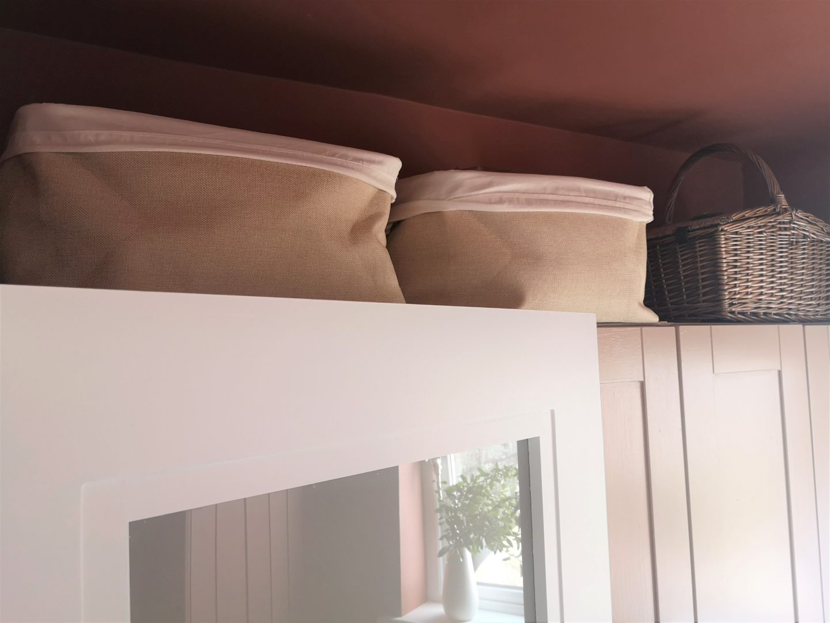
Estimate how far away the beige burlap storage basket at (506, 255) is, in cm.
75.5
